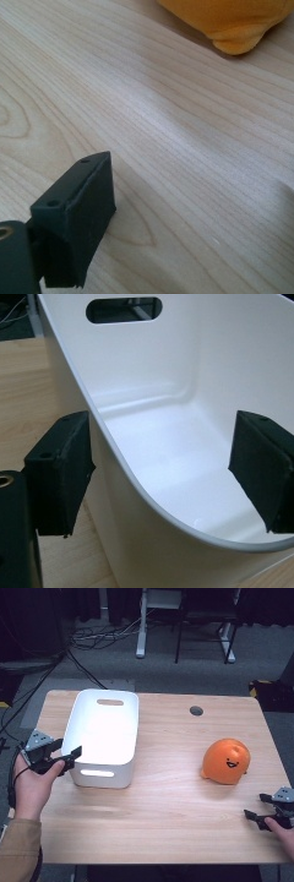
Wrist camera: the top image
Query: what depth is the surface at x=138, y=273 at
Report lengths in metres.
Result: Depth: 0.094 metres.
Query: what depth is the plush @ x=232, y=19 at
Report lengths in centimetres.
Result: The depth is 11.9 centimetres.
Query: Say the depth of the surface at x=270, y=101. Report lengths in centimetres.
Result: Looks like 12.3 centimetres.
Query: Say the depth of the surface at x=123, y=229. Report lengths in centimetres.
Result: Looks like 10.2 centimetres.
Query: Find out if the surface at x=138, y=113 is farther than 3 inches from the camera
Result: Yep.
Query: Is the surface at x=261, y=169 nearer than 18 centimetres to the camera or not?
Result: Yep.
